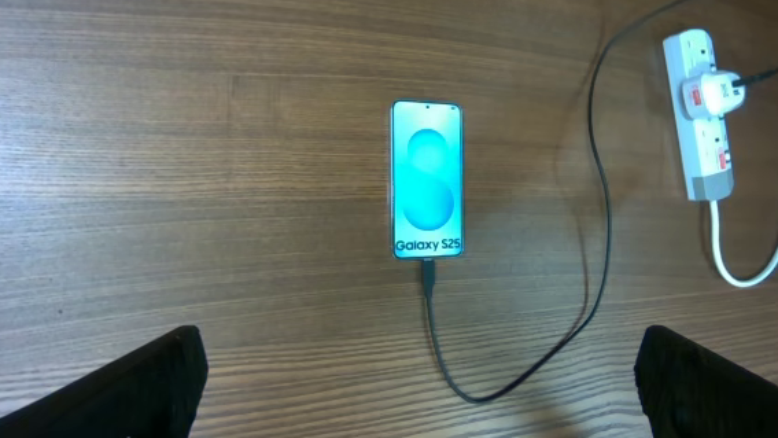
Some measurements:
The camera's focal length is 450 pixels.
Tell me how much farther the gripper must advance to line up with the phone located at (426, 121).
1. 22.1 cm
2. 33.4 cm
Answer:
2. 33.4 cm
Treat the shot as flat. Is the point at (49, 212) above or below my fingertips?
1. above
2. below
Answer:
1. above
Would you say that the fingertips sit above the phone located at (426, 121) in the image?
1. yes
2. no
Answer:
2. no
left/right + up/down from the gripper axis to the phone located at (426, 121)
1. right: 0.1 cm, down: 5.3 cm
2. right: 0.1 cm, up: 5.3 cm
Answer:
1. right: 0.1 cm, down: 5.3 cm
